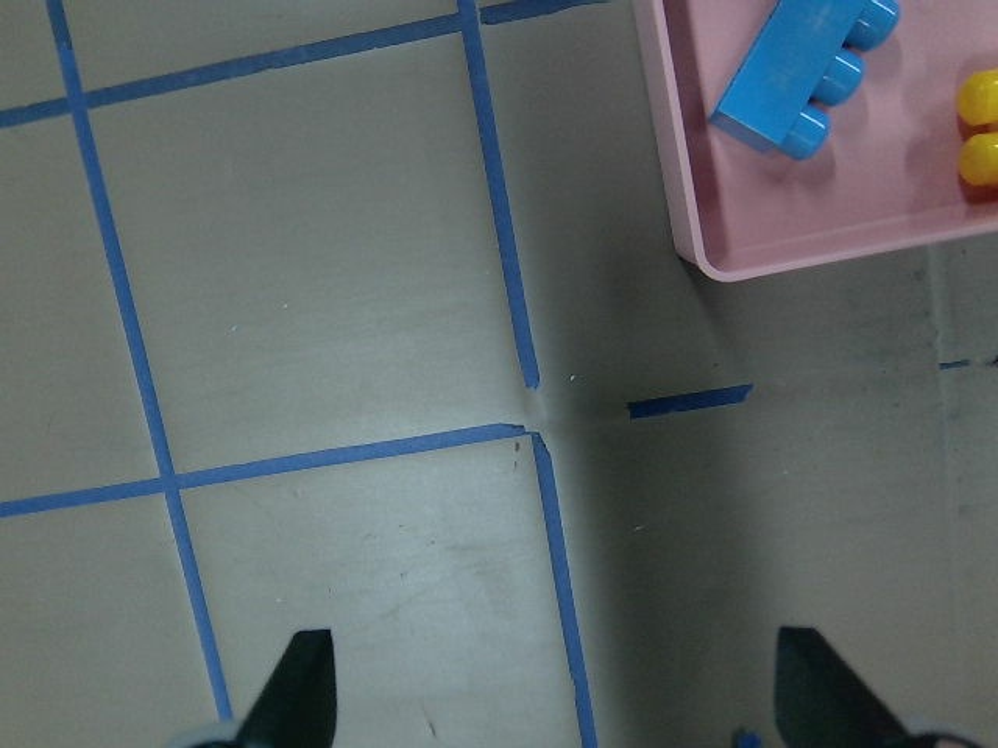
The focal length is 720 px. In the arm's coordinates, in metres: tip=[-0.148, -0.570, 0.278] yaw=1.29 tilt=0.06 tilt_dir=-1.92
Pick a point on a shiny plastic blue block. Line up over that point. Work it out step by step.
Shiny plastic blue block: pixel (799, 63)
Going straight down, the gripper lands at: (555, 419)
Offset right in the picture: about 0.128 m
Offset up in the picture: about 0.192 m
Picture right, in the arm's axes = (cos(yaw), sin(yaw)) = (cos(1.29), sin(1.29)) = (0.277, 0.961)
Picture up, in the arm's axes = (-sin(yaw), cos(yaw)) = (-0.961, 0.277)
Move = offset right * picture right + offset up * picture up = 0.128 * (0.277, 0.961) + 0.192 * (-0.961, 0.277) = (-0.149, 0.176) m
Goal = tip + move = (-0.148, -0.570) + (-0.149, 0.176) = (-0.297, -0.394) m
Length of the move = sqrt((-0.149)^2 + 0.176^2) = 0.231 m
Lined up to begin with (within 0.02 m)? 0.231 >= 0.02, so no
